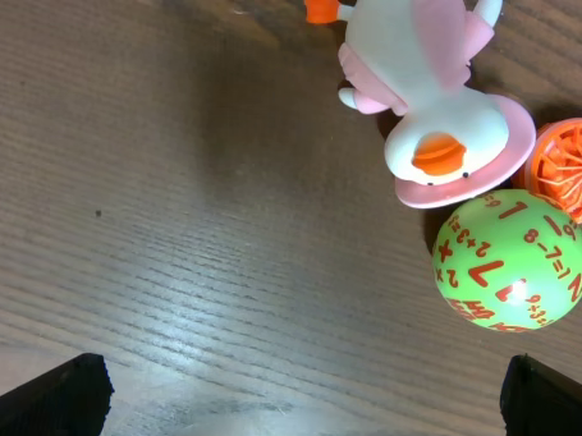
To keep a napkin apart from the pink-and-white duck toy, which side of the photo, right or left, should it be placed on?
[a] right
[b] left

b

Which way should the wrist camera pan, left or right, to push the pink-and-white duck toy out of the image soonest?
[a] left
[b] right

a

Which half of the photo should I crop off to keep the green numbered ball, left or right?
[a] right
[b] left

b

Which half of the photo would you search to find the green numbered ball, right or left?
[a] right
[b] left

a

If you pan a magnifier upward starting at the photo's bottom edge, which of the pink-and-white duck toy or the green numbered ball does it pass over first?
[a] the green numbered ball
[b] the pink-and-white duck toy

a

